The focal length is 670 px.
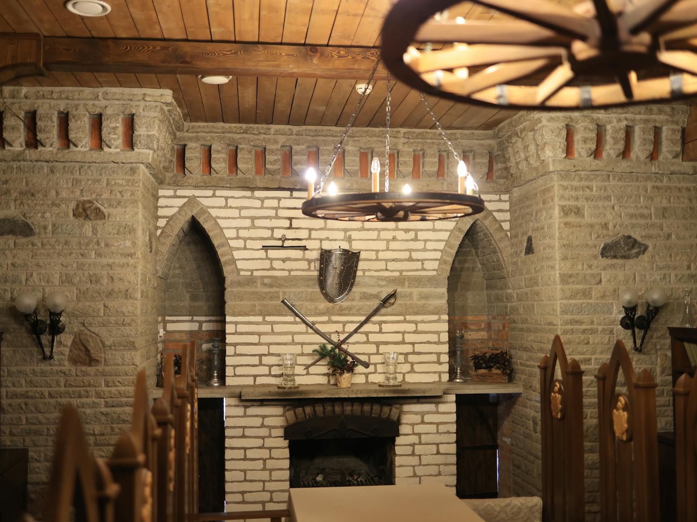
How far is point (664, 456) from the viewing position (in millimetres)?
4369

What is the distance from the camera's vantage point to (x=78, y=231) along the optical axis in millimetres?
4483

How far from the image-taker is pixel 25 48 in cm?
359

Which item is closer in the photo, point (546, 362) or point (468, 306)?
point (546, 362)

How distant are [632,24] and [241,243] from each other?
4238mm

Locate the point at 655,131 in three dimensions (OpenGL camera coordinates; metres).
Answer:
(2.21, 0.94, -4.89)

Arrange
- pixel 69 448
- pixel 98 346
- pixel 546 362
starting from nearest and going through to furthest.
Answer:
1. pixel 69 448
2. pixel 546 362
3. pixel 98 346

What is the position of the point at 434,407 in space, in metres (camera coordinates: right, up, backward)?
(0.69, -1.16, -5.35)

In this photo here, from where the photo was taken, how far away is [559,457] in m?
3.01

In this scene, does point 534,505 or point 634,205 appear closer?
point 534,505

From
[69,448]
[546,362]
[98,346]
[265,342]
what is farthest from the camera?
[265,342]

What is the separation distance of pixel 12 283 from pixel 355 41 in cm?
273

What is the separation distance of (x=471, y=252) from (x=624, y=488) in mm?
3444

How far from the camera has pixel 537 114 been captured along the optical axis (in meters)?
4.78

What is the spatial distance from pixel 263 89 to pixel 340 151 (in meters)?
1.07

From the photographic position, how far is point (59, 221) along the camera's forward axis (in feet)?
14.7

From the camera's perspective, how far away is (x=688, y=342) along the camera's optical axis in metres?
4.51

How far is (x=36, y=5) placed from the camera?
10.6 ft

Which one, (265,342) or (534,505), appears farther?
(265,342)

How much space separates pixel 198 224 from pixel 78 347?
1454 mm

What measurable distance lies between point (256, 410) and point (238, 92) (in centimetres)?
237

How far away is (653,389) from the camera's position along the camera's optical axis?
2.45m

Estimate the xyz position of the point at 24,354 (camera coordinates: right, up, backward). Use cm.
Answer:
(-215, -62, -442)
